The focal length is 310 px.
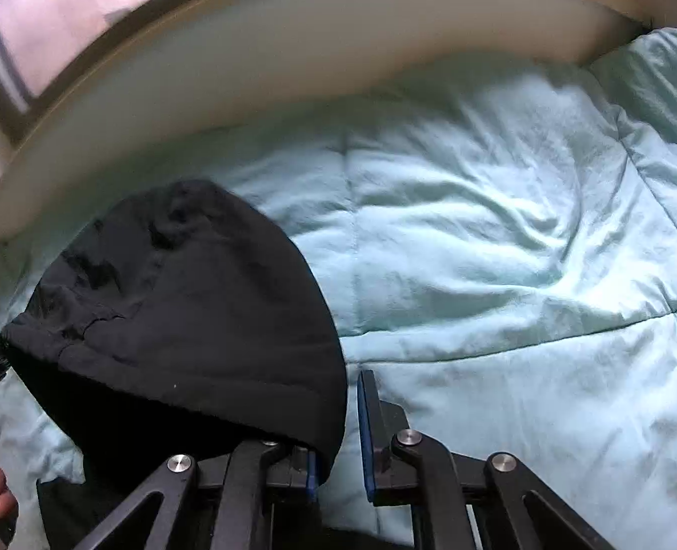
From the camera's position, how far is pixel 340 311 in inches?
9.07

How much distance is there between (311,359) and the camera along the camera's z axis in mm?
123

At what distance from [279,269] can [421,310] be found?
0.115 meters

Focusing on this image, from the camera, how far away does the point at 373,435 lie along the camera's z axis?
7.6cm

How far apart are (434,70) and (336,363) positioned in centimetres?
42.5

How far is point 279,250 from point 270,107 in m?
0.396

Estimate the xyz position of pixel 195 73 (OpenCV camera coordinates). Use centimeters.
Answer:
(-22.1, -32.0, 36.5)

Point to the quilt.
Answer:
(522, 246)

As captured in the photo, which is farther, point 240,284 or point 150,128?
point 150,128

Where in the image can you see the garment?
(186,316)

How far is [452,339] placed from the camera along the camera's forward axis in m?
0.204

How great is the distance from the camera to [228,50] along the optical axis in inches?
13.50

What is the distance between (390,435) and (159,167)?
560 mm

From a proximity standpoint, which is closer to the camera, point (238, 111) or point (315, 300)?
point (315, 300)

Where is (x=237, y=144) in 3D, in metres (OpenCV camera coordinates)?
(-0.153, -0.202, 0.423)

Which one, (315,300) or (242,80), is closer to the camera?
(315,300)

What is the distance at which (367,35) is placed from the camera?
34.0 cm

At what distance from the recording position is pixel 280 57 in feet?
1.200

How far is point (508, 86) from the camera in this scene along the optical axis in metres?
0.305
